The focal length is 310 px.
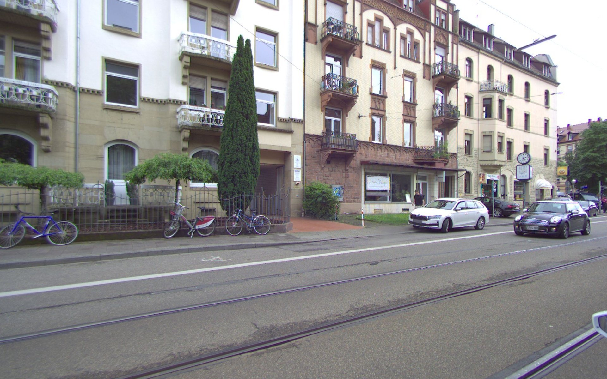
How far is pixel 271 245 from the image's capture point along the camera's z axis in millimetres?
9449

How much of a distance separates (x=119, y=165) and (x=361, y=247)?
12.6 meters

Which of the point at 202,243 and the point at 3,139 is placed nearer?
the point at 202,243

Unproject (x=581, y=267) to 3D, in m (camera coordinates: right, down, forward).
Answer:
(5.76, 1.52, 6.50)

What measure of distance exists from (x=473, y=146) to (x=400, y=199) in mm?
10942

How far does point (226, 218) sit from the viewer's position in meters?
12.4

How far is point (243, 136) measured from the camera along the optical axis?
12.0 metres

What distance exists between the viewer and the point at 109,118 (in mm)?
14340

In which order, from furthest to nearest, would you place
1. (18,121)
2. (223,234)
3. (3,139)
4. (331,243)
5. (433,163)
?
(433,163), (3,139), (18,121), (223,234), (331,243)

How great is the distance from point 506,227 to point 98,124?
1952 cm

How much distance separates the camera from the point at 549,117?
39.1m

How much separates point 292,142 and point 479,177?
2049 cm

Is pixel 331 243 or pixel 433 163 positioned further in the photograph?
pixel 433 163

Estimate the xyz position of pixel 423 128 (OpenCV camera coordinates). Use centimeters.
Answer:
(989, -514, 2612)

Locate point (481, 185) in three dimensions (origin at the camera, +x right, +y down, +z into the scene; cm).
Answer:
(1883, -61, 3327)

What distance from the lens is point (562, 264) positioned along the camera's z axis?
6814 millimetres

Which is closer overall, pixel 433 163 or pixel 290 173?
pixel 290 173

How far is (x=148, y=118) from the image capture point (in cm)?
1521

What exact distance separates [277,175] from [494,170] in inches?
952

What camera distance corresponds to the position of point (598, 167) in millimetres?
48530

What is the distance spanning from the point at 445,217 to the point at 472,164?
63.3ft

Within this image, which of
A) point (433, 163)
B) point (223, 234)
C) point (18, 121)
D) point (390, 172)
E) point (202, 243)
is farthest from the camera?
point (390, 172)

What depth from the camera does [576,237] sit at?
11.3 meters
